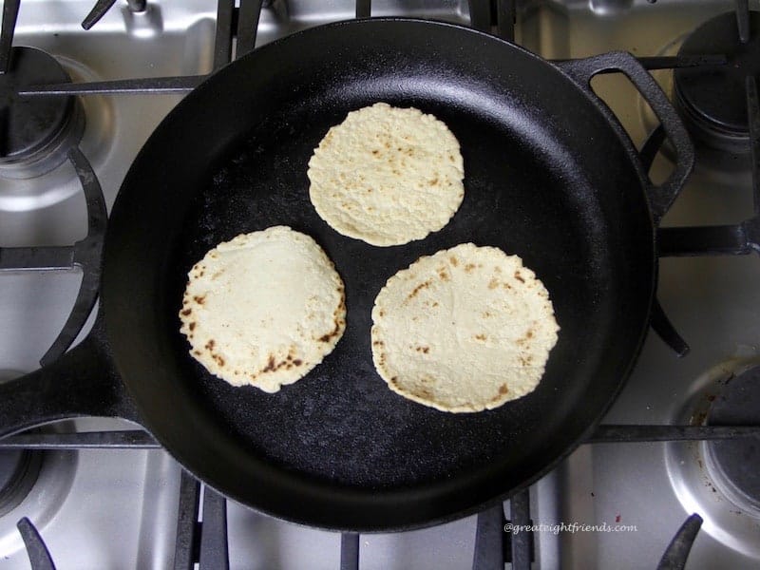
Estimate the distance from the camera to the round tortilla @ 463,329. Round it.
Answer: Around 71 cm.
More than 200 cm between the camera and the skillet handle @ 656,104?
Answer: Nope.
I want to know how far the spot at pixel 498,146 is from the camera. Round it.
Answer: Around 76 cm.
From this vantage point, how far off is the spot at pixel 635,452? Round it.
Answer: Around 68 cm.
